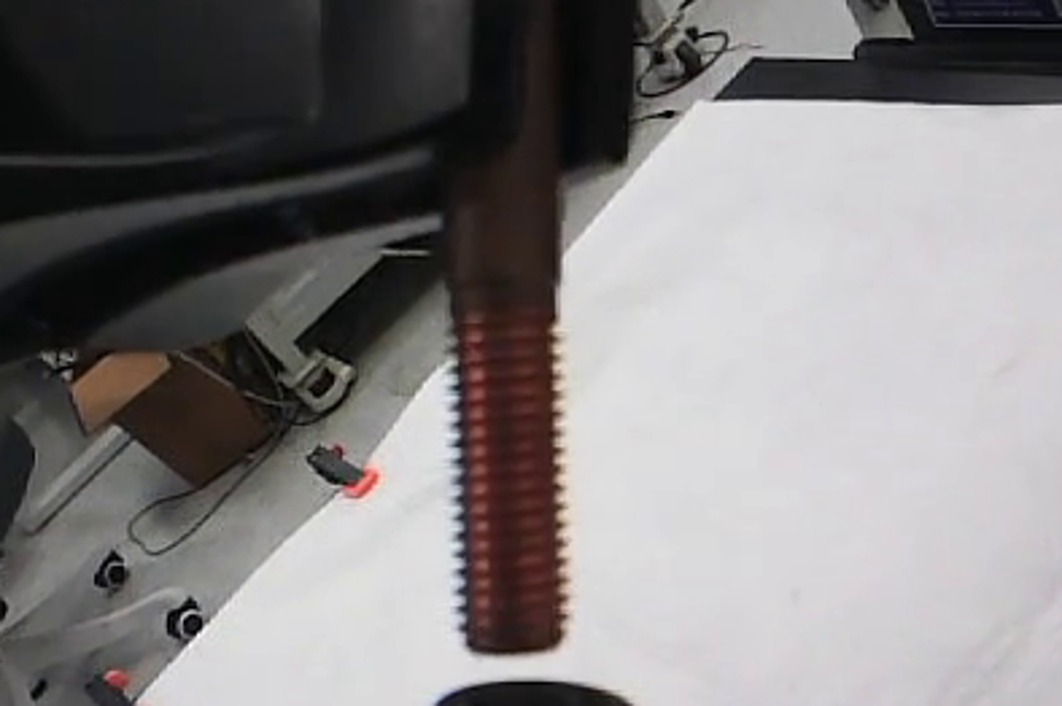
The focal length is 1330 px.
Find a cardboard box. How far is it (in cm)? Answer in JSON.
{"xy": [171, 402], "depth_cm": 219.9}
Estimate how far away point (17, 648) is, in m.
2.12
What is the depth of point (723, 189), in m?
0.65
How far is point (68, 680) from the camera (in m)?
2.12
